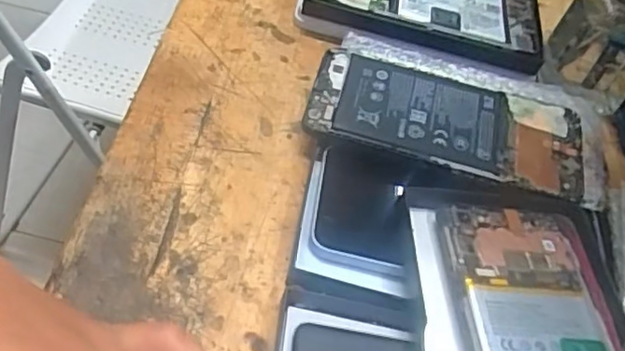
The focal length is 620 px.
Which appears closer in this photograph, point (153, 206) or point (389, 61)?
point (153, 206)

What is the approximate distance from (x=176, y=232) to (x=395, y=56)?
0.623ft

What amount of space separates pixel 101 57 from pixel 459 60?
55.2cm

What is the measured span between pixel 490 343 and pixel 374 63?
0.608 feet

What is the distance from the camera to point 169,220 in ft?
1.083

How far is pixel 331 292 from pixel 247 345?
0.161 feet

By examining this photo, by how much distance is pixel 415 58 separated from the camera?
1.367ft

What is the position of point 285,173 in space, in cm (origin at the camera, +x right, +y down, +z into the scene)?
(-1.7, -0.2, 36.9)

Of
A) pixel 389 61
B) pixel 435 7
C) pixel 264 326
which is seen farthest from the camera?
pixel 435 7

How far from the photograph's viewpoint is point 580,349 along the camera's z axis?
303mm

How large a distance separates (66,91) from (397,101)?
527 millimetres

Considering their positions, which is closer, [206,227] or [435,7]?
[206,227]

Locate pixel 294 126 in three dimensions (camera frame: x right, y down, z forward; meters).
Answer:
(-0.012, -0.031, 0.392)

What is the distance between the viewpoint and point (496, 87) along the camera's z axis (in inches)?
16.13

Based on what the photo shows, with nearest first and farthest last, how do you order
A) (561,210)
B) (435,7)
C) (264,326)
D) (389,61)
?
(264,326) → (561,210) → (389,61) → (435,7)

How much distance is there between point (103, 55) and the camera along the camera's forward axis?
2.689 ft

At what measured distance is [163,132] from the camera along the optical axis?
366 millimetres

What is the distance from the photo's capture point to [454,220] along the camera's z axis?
0.335 metres

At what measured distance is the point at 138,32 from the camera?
0.863 m

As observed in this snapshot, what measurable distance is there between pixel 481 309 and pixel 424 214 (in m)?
0.061

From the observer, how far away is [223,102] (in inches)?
15.49

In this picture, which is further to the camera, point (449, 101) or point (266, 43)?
point (266, 43)

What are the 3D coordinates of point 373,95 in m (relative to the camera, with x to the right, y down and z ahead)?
(0.036, -0.049, 0.383)
